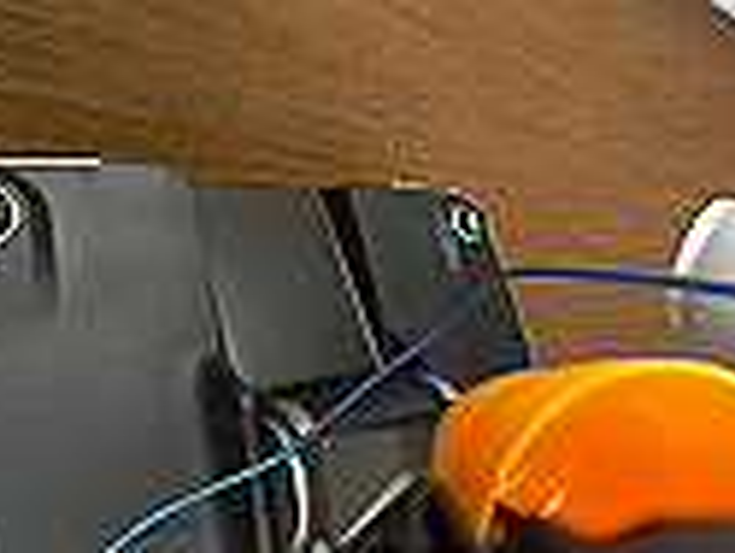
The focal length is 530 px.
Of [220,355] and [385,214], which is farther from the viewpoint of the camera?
[385,214]

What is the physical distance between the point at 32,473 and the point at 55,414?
0.04 metres

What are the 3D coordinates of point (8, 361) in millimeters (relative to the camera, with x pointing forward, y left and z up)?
(385, 262, -62)

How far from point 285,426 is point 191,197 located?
244 millimetres

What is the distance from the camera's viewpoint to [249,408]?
1.343 feet

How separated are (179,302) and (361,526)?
0.777 ft

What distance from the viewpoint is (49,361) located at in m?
0.40

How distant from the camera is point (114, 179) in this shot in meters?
0.47

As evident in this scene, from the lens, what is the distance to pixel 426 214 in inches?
27.29

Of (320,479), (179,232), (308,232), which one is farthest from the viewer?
(308,232)

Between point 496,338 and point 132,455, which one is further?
point 496,338

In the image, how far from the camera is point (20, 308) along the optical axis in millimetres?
399

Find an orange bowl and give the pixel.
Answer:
[632,444]

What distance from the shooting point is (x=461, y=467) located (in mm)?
199

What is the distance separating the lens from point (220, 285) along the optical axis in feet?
1.74

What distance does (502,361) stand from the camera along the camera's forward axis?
68.5 centimetres

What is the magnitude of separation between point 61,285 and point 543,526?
400 mm

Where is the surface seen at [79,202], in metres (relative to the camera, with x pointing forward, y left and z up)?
(0.447, 0.244, 0.062)
